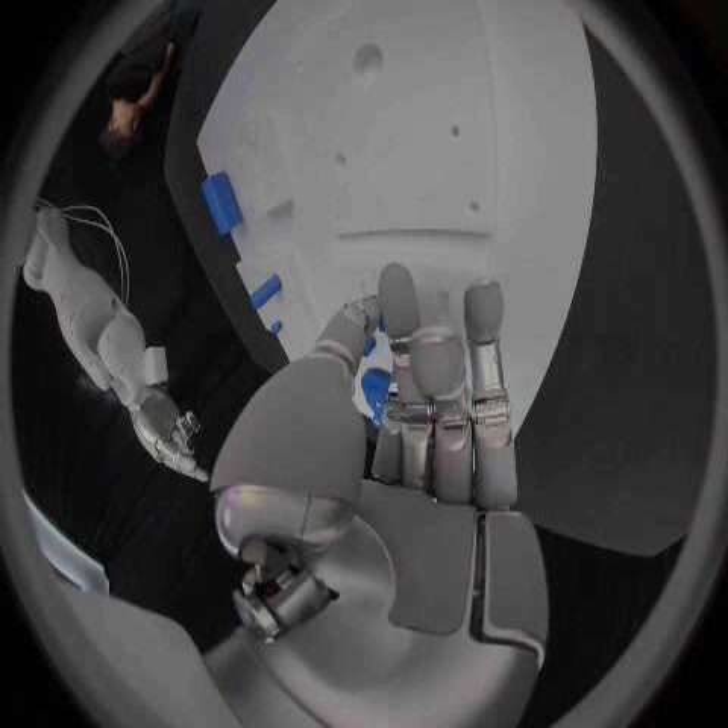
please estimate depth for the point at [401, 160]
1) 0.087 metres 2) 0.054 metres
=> 1)
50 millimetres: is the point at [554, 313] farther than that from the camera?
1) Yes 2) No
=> 1)
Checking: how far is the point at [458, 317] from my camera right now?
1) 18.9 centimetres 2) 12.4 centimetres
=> 2)
